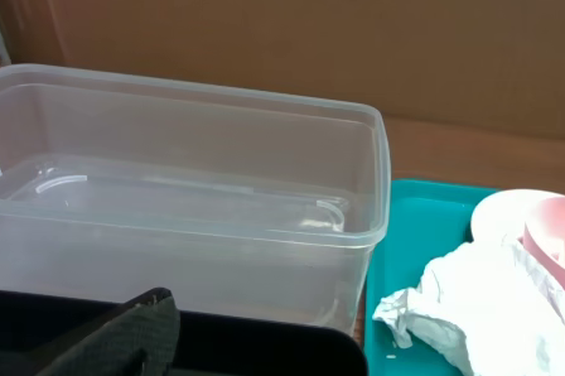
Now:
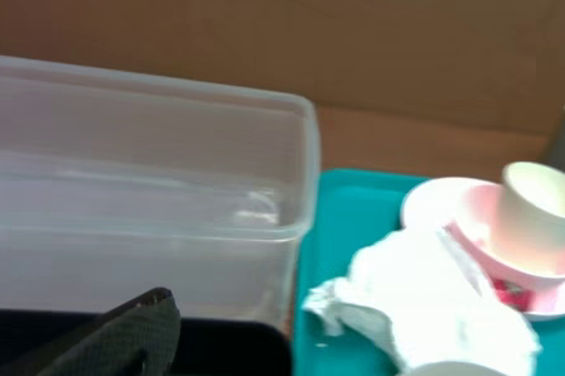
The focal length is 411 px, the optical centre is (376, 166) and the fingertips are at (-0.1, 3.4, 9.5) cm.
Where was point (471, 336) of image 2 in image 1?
[551, 356]
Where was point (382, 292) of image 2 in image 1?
[455, 304]
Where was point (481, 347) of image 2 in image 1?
[561, 369]
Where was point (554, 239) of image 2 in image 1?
out of view
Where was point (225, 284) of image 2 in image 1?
[297, 289]
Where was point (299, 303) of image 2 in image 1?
[369, 313]
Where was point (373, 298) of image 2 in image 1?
[445, 310]
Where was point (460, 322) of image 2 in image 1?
[540, 340]
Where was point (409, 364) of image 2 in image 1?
out of view
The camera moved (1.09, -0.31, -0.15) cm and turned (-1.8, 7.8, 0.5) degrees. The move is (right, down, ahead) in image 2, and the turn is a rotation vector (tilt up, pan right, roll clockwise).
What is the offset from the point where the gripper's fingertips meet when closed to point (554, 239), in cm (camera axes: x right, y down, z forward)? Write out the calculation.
In image 1: out of view, so can't triangulate
Depth by eye ~ 31.8 cm
Right of the camera = (x - centre x) * depth / focal length = (554 - 376) * 31.8 / 411 = 13.8 cm
Down from the camera = (y - centre y) * depth / focal length = (239 - 166) * 31.8 / 411 = 5.6 cm
Offset = (right, down, depth) - fingertips = (13.8, 5.6, 31.8) - (-0.1, 3.4, 9.5) = (13.9, 2.2, 22.3) cm
Would the fingertips close on that exact spot? no
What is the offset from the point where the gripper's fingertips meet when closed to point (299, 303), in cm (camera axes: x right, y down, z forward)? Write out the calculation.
In image 1: (369, 313)
Lens distortion: small, but the parallax is too slight for a reliable depth
Depth by eye ~ 28.9 cm
Right of the camera = (x - centre x) * depth / focal length = (299 - 376) * 28.9 / 411 = -5.4 cm
Down from the camera = (y - centre y) * depth / focal length = (303 - 166) * 28.9 / 411 = 9.6 cm
Offset = (right, down, depth) - fingertips = (-5.4, 9.6, 28.9) - (-0.1, 3.4, 9.5) = (-5.3, 6.2, 19.4) cm
Would the fingertips close on that exact spot? no
